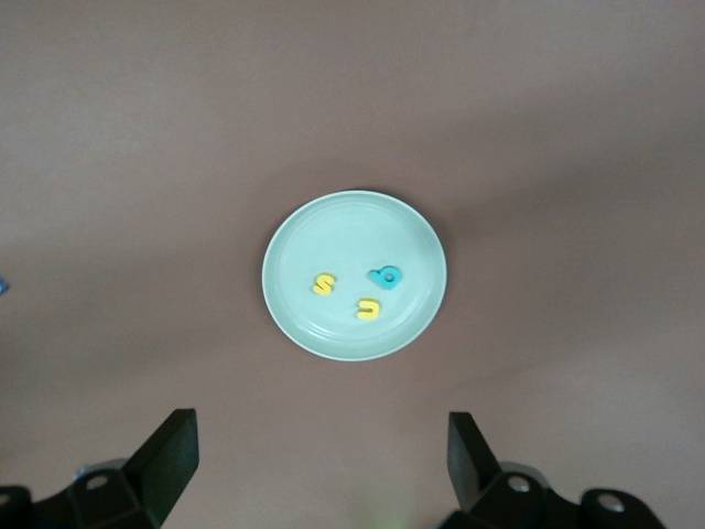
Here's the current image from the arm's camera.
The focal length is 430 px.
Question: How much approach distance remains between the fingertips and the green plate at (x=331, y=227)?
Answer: 306 mm

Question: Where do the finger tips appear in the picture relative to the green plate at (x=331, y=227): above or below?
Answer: Below

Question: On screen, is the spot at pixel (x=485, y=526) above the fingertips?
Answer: No

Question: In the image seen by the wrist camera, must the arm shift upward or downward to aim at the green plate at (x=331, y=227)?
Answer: Up

